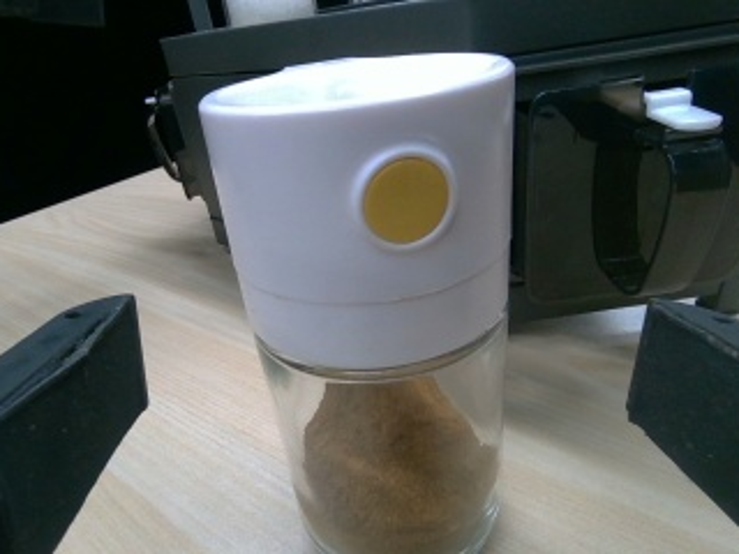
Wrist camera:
object width the round yellow button at pixel (407, 199): 14 millimeters
camera-to-round yellow button at pixel (407, 199) distance: 79 millimeters
